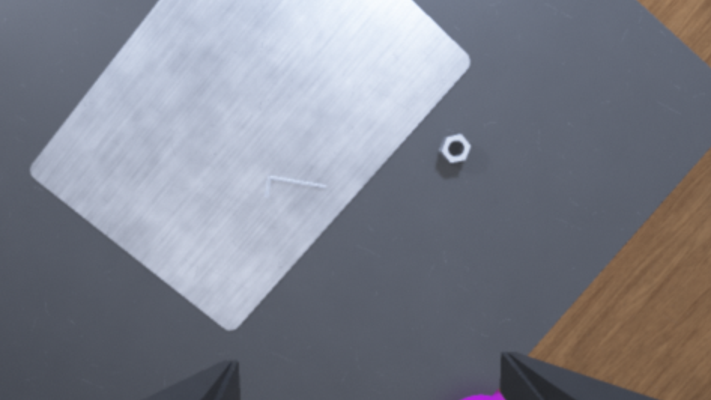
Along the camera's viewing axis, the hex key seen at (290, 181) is 414 mm out.
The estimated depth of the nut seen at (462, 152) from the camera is 414 mm.
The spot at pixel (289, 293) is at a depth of 435 mm.
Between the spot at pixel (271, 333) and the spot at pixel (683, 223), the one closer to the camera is the spot at pixel (271, 333).
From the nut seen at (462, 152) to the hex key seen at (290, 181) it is 178 mm.
